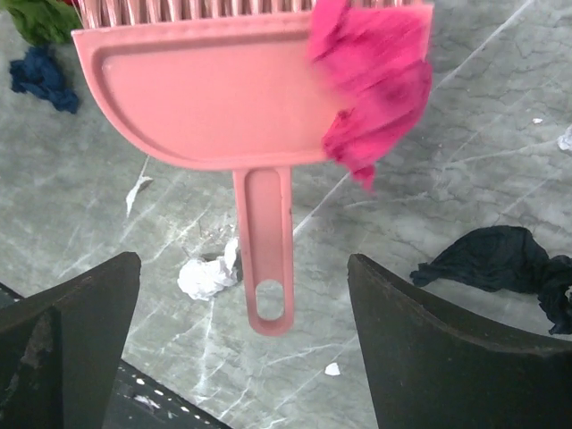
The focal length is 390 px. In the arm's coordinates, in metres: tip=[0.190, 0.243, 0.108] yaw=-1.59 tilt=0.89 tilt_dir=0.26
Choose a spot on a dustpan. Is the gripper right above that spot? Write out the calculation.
Dustpan: at (228, 107)
Where the gripper would land: (251, 257)
Gap right in the image ≈ -0.001 m
Gap up in the image ≈ 0.056 m
Image right, in the arm's axes = (cos(yaw), sin(yaw)) = (cos(-1.59), sin(-1.59)) = (-0.019, -1.000)
Image up, in the arm's axes = (-sin(yaw), cos(yaw)) = (1.000, -0.019)
Move = gap right × image right + gap up × image up = -0.001 × (-0.019, -1.000) + 0.056 × (1.000, -0.019) = (0.056, 0.000) m
Goal = tip + move = (0.190, 0.243) + (0.056, 0.000) = (0.246, 0.243) m
Distance to move = √(0.056² + 0.000²) = 0.056 m
Lined up (within 0.02 m)? 0.056 ≥ 0.02, so no
